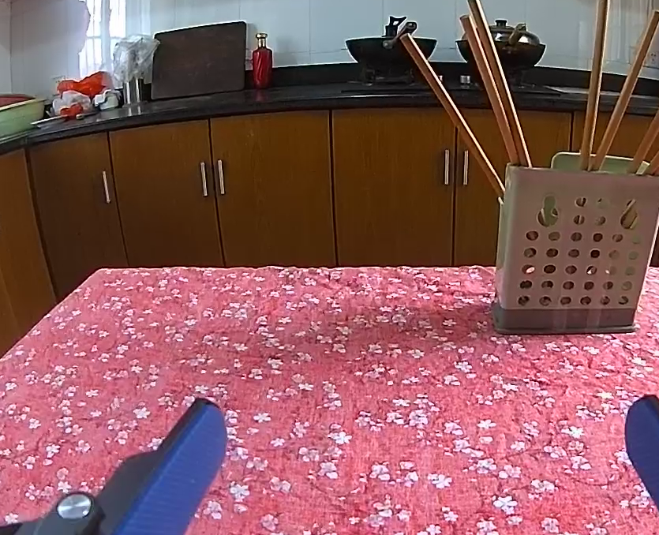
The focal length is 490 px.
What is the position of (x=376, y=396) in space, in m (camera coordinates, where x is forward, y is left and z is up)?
(0.323, -0.030, -0.088)

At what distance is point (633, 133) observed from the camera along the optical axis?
1316 mm

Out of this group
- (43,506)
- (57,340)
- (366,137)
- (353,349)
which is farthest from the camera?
(366,137)

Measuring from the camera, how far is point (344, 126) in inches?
55.13

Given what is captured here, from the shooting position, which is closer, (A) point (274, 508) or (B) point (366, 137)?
(A) point (274, 508)

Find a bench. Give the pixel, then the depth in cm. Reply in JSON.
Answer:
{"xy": [351, 465], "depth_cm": 26.3}

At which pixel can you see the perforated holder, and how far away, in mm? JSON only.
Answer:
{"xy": [580, 248], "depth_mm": 340}

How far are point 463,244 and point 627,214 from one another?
1215 mm

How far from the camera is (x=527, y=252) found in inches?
13.91

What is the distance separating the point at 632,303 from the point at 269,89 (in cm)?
161.8

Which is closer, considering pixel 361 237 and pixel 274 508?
pixel 274 508

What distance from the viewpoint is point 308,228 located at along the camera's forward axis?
1.53 meters

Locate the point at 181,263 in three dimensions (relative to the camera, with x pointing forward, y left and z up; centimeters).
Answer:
(161.2, 51.1, 1.2)

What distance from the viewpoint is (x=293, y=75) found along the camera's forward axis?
184.8cm

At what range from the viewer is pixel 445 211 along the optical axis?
148.1 cm

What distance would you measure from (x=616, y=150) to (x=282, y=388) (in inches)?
57.49

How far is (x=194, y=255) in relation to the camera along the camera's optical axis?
1.60 meters

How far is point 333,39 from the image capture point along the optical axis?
1.81 m

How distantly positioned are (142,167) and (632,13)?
2.07 metres
